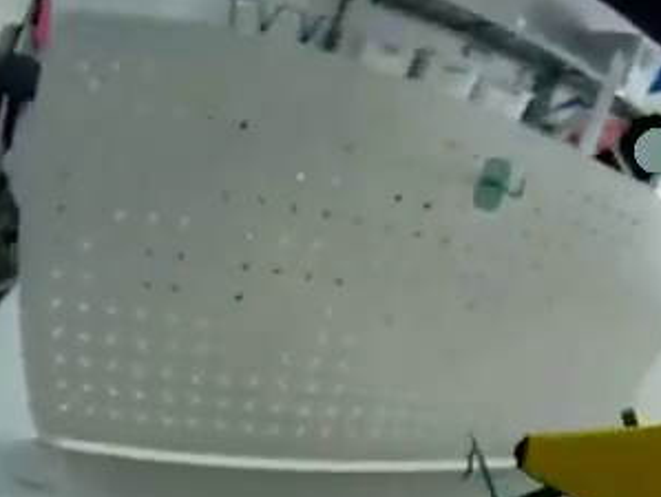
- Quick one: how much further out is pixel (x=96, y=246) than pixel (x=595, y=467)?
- Roughly 25.3 cm.
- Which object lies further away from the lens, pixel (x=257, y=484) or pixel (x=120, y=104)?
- Pixel (x=257, y=484).
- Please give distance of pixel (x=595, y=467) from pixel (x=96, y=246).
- Roughly 34.9 cm.
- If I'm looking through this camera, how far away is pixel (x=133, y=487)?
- Roughly 36.3 cm.
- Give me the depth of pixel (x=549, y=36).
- Roughly 273.3 cm.
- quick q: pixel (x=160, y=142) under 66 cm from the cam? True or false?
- True.
